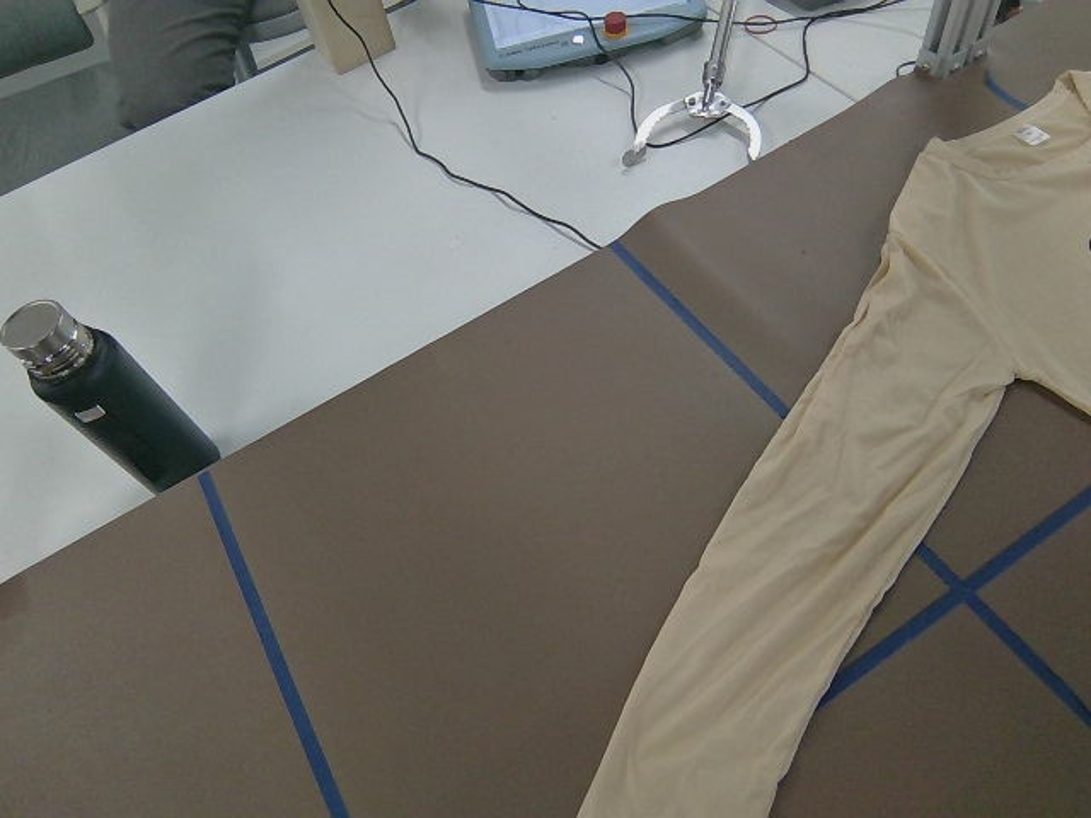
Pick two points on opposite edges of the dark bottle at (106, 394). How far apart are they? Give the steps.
Real size: about 6.9 cm
Opposite edges: (74, 427), (138, 363)
Size in the image = sqrt((138 - 74)^2 + (427 - 363)^2) = 91 px
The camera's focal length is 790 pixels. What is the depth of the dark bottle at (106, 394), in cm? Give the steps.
Depth = focal length * real size / size in the image = 790 * 6.9 / 91 = 59.9 cm
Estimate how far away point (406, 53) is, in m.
1.122
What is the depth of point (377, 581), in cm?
56.8
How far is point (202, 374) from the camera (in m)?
0.843
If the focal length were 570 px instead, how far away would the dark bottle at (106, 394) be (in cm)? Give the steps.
Depth = focal length * real size / size in the image = 570 * 6.9 / 91 = 43.2 cm
